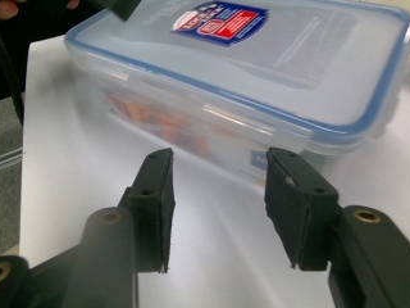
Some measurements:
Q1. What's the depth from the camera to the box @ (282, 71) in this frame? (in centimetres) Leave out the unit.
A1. 13.9

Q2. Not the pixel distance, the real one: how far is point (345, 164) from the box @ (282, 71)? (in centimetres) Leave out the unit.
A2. 8.0

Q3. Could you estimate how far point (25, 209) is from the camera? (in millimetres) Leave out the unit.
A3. 181

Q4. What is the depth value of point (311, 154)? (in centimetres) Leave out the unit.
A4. 12.2

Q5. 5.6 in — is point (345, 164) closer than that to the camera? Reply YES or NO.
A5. NO

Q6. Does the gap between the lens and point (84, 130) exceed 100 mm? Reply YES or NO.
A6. YES

